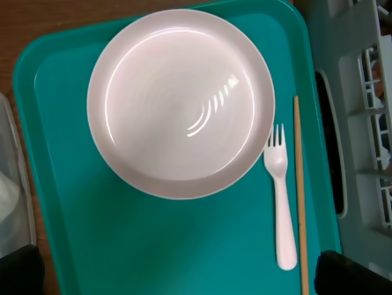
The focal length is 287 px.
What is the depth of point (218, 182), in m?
0.294
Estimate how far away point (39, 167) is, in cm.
29.7
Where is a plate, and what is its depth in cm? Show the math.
Pixel: (182, 102)
Edges: (87, 104), (274, 104)
Apparent size = 274 - 87 = 187 px
True size ≈ 18.7 cm
Distance = focal length * true size / apparent size = 287 * 18.7 / 187 = 28.7 cm
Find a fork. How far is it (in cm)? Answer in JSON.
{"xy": [283, 203], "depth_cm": 30.2}
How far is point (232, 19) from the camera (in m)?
0.296
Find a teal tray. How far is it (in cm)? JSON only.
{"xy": [75, 257], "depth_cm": 31.2}
